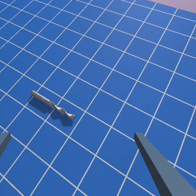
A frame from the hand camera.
hand lined up w/ the drill bit at <51, 104> to within 5 cm? Write 1 for yes and 0 for no.

1

Forward distance along the gripper's pointing direction, fingertips to the drill bit at <51, 104> in centimeters? Reply in plain English.

That'd be 8.9 cm.

